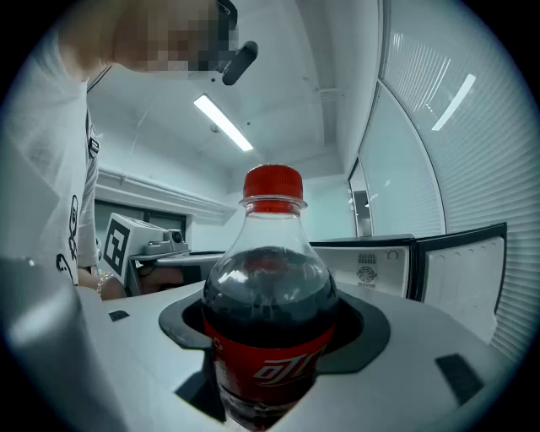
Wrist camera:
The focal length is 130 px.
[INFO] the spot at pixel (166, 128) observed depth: 1.80 m.
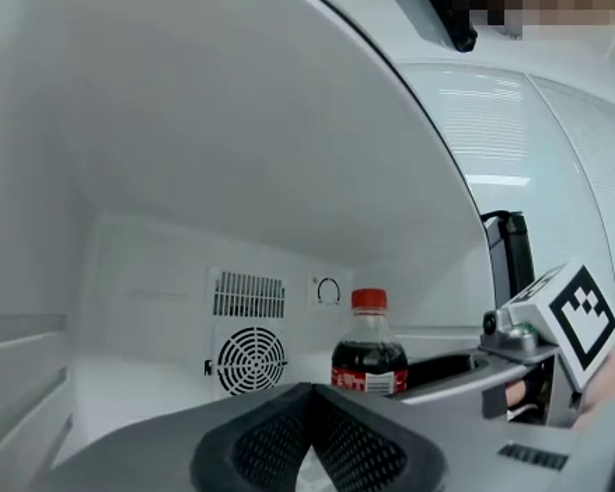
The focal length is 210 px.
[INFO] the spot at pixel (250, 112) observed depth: 0.10 m.
